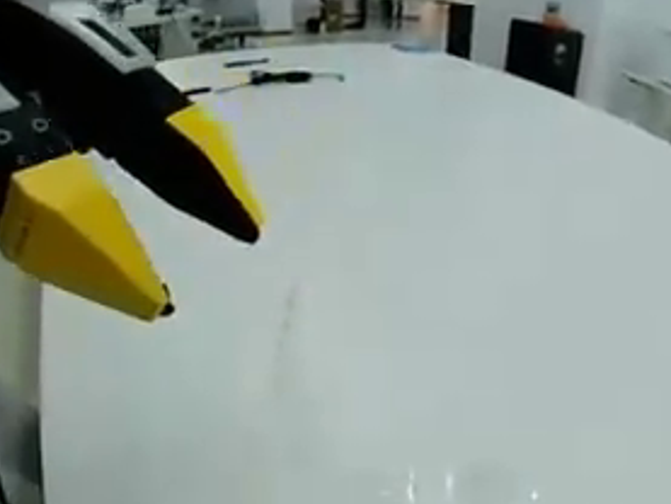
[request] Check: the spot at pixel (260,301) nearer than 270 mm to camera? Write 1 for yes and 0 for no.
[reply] 0
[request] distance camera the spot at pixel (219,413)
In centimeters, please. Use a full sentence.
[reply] Along the camera's viewing axis, the spot at pixel (219,413) is 29.8 cm out.
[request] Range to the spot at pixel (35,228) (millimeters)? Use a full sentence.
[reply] The spot at pixel (35,228) appears at a camera distance of 109 mm.
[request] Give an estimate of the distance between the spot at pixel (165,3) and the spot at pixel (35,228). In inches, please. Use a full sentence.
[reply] The segment joining the spot at pixel (165,3) and the spot at pixel (35,228) has a length of 234.9 in.
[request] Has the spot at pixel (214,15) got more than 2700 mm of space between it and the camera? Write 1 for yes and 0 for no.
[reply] 1
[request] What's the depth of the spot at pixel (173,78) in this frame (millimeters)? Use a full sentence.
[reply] From the lens, the spot at pixel (173,78) is about 1252 mm away.
